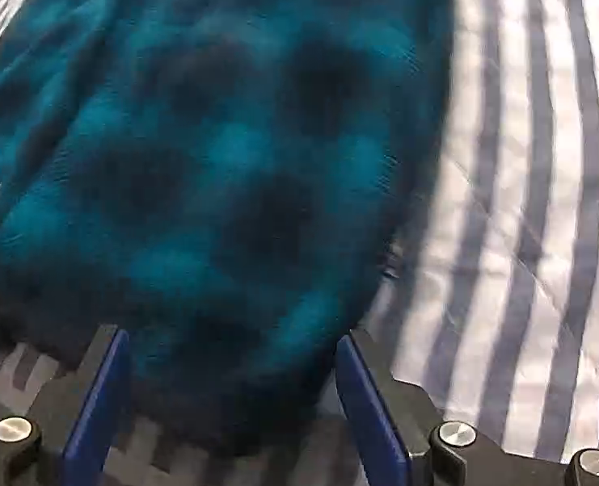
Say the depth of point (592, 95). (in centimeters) About 16.3 centimeters.
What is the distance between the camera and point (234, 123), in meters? About 0.175 meters.
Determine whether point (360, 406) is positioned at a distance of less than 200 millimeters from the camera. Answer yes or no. Yes.
